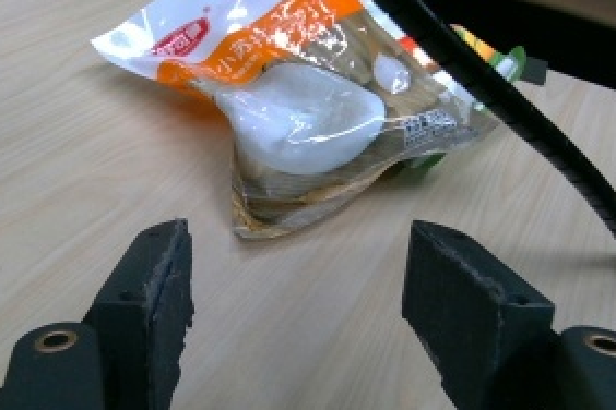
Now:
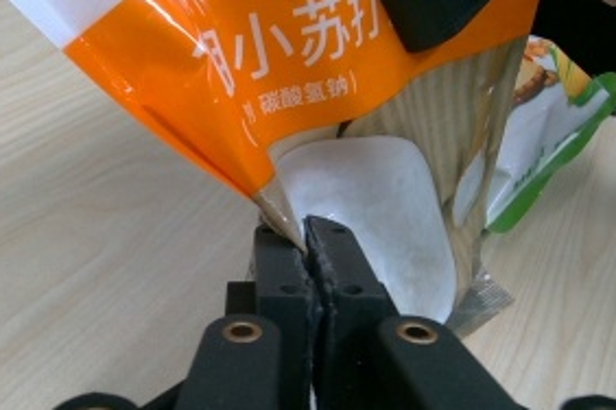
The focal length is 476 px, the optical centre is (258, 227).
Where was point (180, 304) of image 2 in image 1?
hidden
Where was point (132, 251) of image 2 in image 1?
[139, 204]
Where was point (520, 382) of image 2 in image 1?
hidden
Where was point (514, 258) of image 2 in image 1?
[442, 192]
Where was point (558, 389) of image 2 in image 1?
hidden
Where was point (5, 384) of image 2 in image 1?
[54, 287]
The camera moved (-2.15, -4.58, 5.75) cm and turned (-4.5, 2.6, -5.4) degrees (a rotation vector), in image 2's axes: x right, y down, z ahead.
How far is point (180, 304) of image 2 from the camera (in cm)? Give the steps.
In image 1: hidden, so can't triangulate
Estimated depth ≈ 16.9 cm
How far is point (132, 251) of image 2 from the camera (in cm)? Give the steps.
In image 1: (139, 204)
Lens distortion: small
Corrected for the turn = (139, 204) rotated by (4.5, -2.6, 5.4) degrees = (119, 153)
Parallax in y = 153 - 251 = -98 px
Pixels from centre = 153 - 227 = -74 px
Depth = (focal length * move down - pixels from centre * move ahead) / parallax = (476 * (-4.58) - (-74) * 5.75) / (-98) = (-2180.08 - (-425.5)) / (-98) = -1754.58 / (-98) = 17.9 cm
